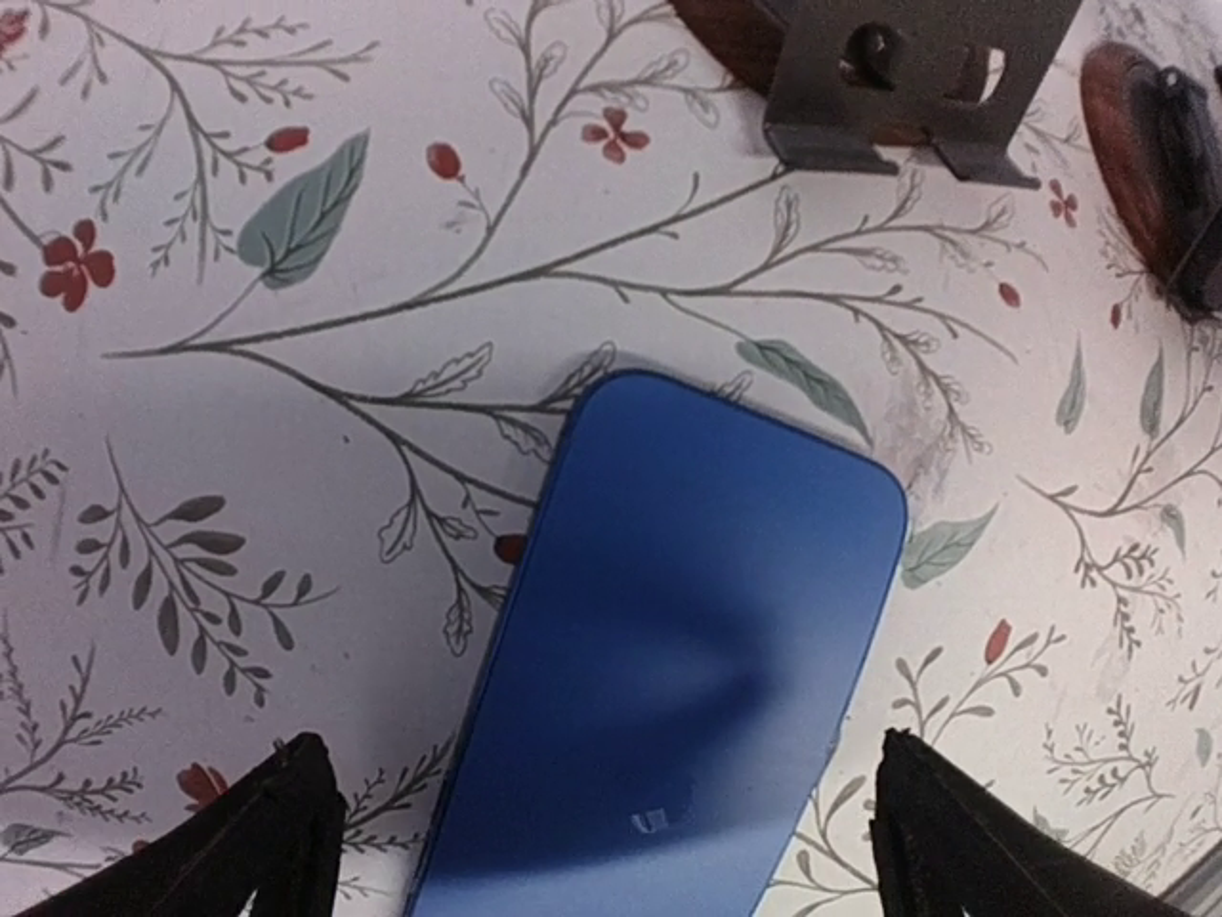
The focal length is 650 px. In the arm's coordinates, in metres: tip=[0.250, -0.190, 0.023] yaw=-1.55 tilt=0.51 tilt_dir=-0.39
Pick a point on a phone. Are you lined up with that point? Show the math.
Phone: at (694, 606)
Spot straight below the gripper: (591, 746)
Offset right in the picture: about 0.019 m
Offset up in the picture: about 0.026 m
Picture right, in the arm's axes = (cos(yaw), sin(yaw)) = (cos(-1.55), sin(-1.55)) = (0.021, -1.000)
Picture up, in the arm's axes = (-sin(yaw), cos(yaw)) = (1.000, 0.021)
Move = offset right * picture right + offset up * picture up = 0.019 * (0.021, -1.000) + 0.026 * (1.000, 0.021) = (0.026, -0.018) m
New position = tip + move = (0.250, -0.190) + (0.026, -0.018) = (0.276, -0.208) m
Distance to move = sqrt(0.026^2 + (-0.018)^2) = 0.032 m
Lined up (within 0.02 m)? 0.032 >= 0.02, so no
